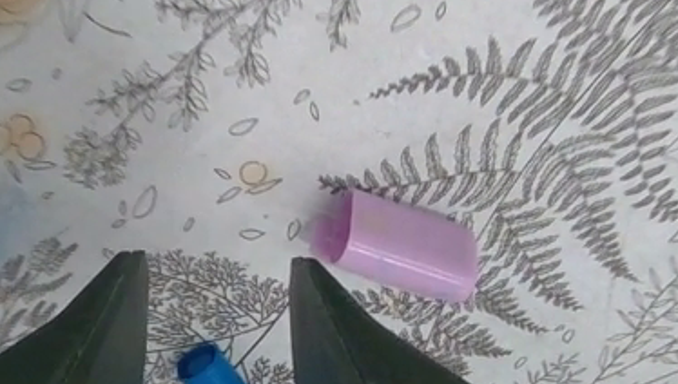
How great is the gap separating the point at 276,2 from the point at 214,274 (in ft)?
0.271

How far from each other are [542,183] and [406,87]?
1.99 inches

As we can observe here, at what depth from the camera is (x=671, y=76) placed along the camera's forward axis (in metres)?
0.223

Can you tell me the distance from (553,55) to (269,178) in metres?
0.083

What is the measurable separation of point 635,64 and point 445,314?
9.0 cm

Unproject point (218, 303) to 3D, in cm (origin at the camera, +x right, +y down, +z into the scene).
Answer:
(-3.7, 3.4, 23.6)

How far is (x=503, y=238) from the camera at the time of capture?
238 millimetres

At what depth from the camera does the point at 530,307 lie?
250 mm

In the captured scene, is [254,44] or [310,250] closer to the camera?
[254,44]

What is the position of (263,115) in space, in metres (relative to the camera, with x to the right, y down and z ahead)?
(-0.021, -0.021, 0.212)

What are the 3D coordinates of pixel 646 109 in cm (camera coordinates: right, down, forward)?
(8.3, -2.3, 22.6)

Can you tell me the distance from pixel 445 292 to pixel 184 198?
0.077 m

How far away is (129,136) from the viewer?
8.24 inches

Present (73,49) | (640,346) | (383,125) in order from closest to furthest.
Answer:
1. (73,49)
2. (383,125)
3. (640,346)

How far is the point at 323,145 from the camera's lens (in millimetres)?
218

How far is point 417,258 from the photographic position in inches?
8.43

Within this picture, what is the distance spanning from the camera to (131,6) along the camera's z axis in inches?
7.66

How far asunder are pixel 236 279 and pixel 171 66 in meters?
0.068

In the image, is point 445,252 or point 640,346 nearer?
point 445,252

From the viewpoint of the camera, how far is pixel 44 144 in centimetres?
20.7

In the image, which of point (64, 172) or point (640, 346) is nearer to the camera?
point (64, 172)

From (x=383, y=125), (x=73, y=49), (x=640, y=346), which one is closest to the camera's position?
(x=73, y=49)

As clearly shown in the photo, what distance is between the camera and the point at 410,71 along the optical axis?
8.35 inches
